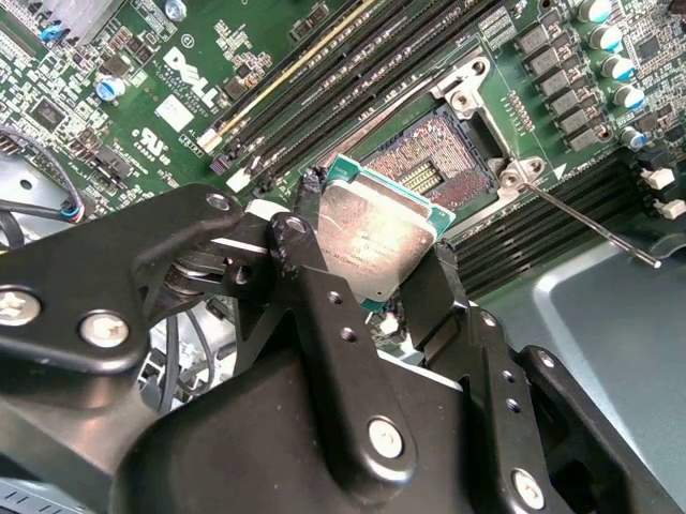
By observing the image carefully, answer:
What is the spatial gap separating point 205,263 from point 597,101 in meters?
0.18

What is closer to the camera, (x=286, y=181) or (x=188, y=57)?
(x=188, y=57)

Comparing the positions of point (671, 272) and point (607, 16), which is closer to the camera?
point (607, 16)

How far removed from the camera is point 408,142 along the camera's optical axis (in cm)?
19.2

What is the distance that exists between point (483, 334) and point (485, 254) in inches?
4.83

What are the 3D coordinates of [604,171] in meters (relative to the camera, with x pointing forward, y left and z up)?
(0.200, -0.125, 0.040)

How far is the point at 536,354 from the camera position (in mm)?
113

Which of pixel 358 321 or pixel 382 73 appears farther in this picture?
pixel 382 73

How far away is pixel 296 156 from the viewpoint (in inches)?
7.69

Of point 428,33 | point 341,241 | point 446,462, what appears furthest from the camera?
point 428,33

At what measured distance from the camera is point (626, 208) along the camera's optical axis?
0.21m

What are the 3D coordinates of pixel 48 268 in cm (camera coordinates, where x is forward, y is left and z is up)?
(6.7, 4.7, -0.2)

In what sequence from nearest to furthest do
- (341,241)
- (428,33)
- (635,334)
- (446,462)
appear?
(446,462) → (341,241) → (428,33) → (635,334)

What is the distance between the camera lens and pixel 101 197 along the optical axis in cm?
21.2

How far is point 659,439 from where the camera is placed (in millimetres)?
156

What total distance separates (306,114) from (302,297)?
0.12m

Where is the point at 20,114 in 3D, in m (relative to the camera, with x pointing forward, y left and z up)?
(0.189, 0.145, 0.064)

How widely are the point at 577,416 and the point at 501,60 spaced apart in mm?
141

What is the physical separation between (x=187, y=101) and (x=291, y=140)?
0.05 m

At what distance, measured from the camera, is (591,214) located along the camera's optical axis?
0.21 metres

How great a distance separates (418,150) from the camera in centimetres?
19.4

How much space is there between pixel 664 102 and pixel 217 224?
7.78 inches

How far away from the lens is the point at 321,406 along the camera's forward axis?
0.07 metres
